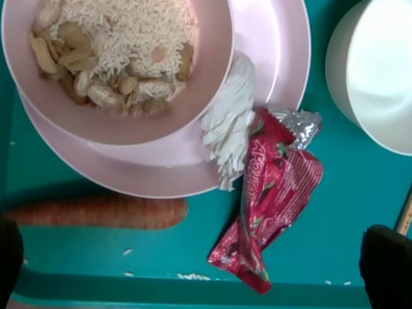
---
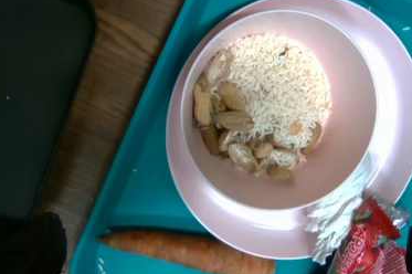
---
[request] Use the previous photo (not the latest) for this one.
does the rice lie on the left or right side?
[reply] left
